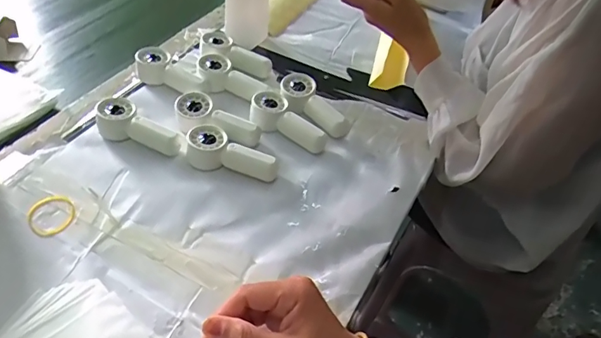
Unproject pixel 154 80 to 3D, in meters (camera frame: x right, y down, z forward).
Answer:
(-0.202, -0.123, 0.646)

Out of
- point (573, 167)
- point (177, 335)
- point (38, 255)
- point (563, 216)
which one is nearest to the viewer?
point (177, 335)

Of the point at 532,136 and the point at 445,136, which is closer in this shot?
the point at 532,136

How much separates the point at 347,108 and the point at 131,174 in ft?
0.989

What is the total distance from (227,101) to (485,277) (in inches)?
20.00

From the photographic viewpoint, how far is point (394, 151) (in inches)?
23.55

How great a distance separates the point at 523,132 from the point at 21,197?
21.32 inches

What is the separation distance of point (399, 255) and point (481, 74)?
19.80 inches

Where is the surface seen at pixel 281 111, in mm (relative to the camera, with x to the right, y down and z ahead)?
(-24, -74, 601)

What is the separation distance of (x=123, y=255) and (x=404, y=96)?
1.437 ft

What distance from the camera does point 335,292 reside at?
460 mm

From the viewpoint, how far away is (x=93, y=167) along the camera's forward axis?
0.539m

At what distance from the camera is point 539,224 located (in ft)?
2.067

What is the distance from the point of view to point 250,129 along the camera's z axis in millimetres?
572

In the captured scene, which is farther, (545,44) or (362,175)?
(362,175)

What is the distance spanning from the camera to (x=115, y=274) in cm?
45.0

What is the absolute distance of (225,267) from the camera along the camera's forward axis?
1.538 ft

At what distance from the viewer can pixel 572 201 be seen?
0.596m

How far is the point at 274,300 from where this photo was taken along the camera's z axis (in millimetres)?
368

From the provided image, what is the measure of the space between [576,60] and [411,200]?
219 millimetres

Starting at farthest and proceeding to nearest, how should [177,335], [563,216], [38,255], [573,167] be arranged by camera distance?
[563,216]
[573,167]
[38,255]
[177,335]

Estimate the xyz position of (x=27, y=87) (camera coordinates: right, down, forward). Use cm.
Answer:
(-36.7, -10.9, 62.6)
